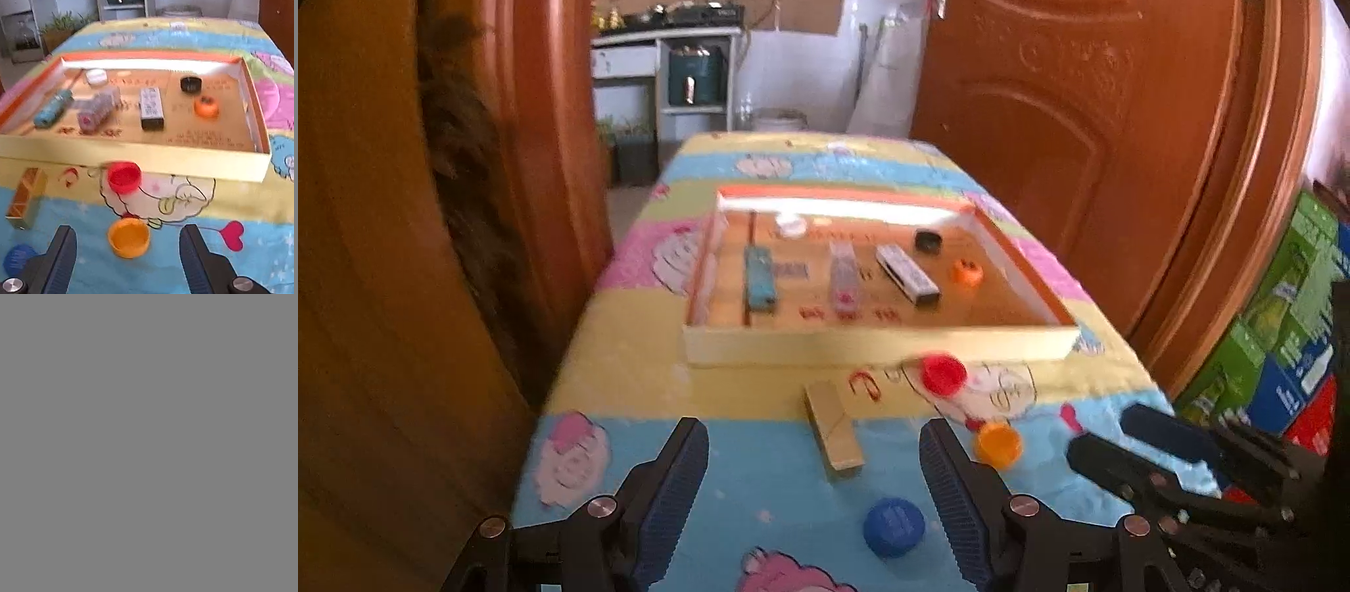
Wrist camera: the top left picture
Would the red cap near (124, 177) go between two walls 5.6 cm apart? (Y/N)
Y.
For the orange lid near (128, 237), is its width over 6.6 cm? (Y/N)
N.
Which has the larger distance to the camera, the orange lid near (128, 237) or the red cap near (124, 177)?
red cap
